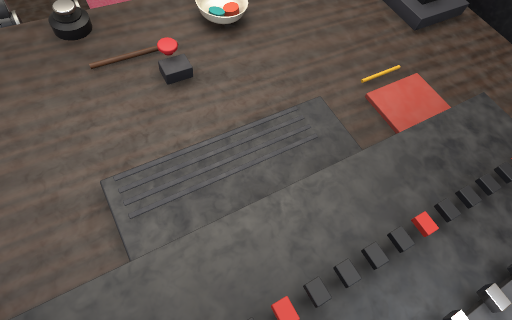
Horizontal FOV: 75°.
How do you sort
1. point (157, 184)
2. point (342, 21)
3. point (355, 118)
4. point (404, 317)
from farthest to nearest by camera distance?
point (342, 21)
point (355, 118)
point (157, 184)
point (404, 317)

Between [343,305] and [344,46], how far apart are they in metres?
0.846

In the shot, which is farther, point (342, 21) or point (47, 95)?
point (342, 21)

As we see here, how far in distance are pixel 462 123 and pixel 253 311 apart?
685 mm

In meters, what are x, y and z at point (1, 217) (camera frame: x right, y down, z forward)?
(-0.544, 0.123, 0.712)

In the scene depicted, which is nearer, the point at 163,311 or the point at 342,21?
the point at 163,311

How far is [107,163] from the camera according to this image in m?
0.804

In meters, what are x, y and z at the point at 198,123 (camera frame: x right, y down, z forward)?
(-0.154, -0.098, 0.894)

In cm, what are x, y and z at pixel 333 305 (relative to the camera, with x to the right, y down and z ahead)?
(13.6, 25.5, 58.4)

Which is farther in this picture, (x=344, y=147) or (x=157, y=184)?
(x=344, y=147)

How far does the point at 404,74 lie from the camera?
1090 mm

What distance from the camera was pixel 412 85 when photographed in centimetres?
104.3

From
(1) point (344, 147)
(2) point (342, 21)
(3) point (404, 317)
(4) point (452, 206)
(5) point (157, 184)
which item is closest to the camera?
(3) point (404, 317)

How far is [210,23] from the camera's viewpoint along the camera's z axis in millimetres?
1095

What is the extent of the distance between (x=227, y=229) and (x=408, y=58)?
0.899m

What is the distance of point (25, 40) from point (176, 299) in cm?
88.5

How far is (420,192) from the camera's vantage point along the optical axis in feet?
2.364

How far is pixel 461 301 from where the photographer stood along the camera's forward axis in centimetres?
61.5

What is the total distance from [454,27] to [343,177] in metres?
0.942

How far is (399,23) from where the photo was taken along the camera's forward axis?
48.11 inches

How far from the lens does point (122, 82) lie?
931 mm

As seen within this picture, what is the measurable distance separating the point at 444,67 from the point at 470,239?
0.687m

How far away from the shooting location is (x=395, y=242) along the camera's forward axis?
0.618 m
